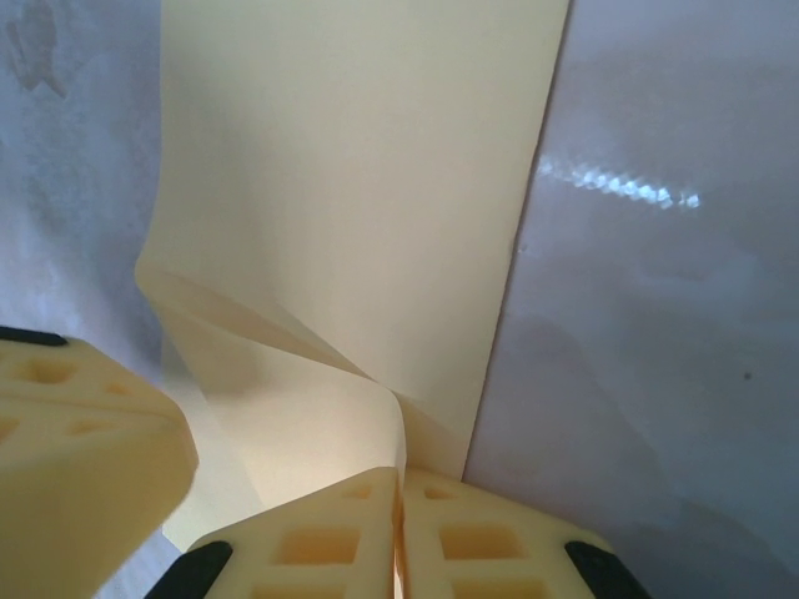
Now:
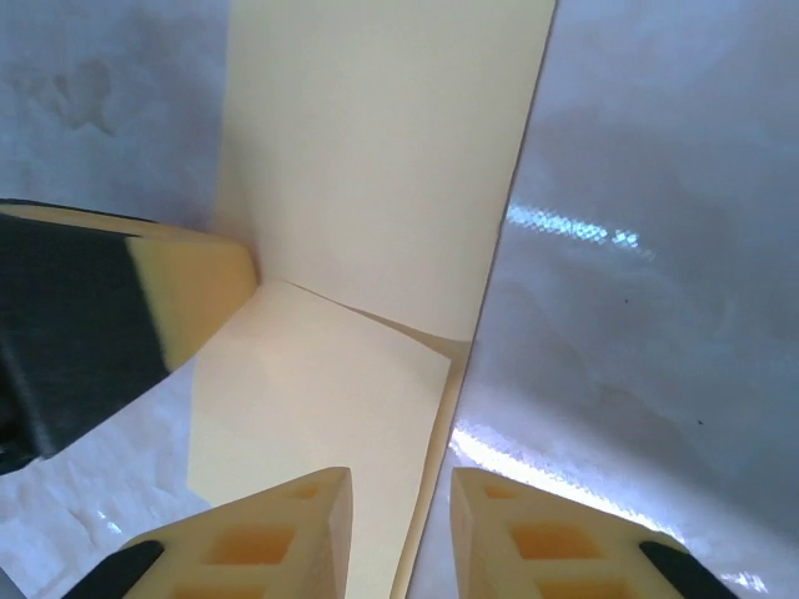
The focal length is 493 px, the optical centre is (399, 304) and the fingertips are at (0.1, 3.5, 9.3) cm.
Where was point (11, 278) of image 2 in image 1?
out of view
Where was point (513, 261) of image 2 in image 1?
[545, 285]
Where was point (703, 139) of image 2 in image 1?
out of view
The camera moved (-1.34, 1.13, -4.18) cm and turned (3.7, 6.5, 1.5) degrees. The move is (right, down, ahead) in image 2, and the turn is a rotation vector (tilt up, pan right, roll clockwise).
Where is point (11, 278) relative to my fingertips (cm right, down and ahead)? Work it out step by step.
In image 1: out of view, so can't triangulate
Depth: about 9.8 cm
Right of the camera: about -7.9 cm
Down from the camera: about -0.5 cm
Offset = (right, down, depth) - fingertips = (-7.9, -0.5, 9.8) - (0.1, 3.5, 9.3) = (-8.0, -4.0, 0.5) cm
Between the fingers? no
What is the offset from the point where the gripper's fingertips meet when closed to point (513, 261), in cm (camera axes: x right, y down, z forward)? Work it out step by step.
In image 1: (545, 285)
Lens distortion: small
Without the rotation = (545, 285) rotated by (-3.7, -6.5, -1.5) degrees = (486, 314)
Disparity in y = 314 - 261 = 53 px
Pixels from centre = 314 - 304 = 10 px
Depth = (focal length * move down - pixels from centre * move ahead) / disparity = (493 * 1.13 - 10 * (-4.18)) / 53 = (557.09 - (-41.8)) / 53 = 598.89 / 53 = 11.3 cm
Right of the camera = (x - centre x) * depth / focal length = (513 - 399) * 11.3 / 493 = 2.6 cm
Down from the camera = (y - centre y) * depth / focal length = (261 - 304) * 11.3 / 493 = -1.0 cm
Offset = (right, down, depth) - fingertips = (2.6, -1.0, 11.3) - (0.1, 3.5, 9.3) = (2.5, -4.5, 2.0) cm
Between the fingers? no
